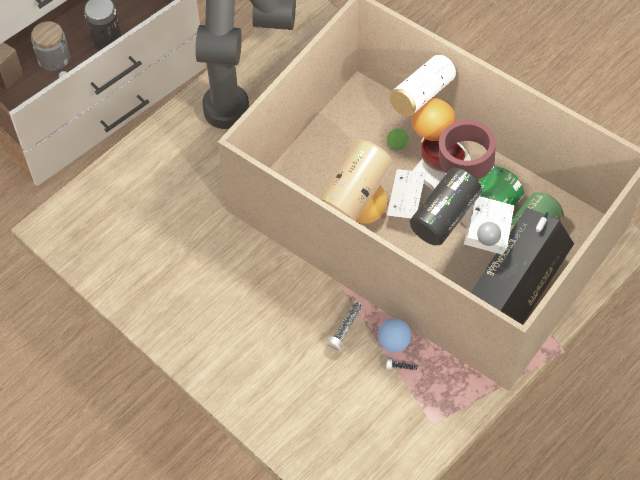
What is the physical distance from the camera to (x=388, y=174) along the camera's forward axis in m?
2.49

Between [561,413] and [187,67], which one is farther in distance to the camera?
[187,67]

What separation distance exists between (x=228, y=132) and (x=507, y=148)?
535 millimetres

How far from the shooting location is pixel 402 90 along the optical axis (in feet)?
7.54

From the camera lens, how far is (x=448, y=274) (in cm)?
238.3

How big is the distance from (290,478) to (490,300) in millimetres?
435

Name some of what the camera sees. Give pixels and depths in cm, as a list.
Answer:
- card (406, 193): 239.8 cm
- ball (489, 233): 220.8 cm

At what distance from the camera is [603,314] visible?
320.9 cm

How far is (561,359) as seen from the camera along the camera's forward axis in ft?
10.34

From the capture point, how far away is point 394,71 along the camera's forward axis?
2527 mm

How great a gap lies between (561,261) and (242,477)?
1041 mm

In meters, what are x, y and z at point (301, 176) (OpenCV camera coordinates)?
(-0.034, -0.116, 2.488)

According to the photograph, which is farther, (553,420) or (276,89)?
(553,420)

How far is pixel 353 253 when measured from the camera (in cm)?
225.7

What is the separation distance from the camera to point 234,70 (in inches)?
96.20

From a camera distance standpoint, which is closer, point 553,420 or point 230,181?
point 230,181

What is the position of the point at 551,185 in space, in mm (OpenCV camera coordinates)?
(420, -99, 2473)

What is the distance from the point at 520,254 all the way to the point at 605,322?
40.04 inches
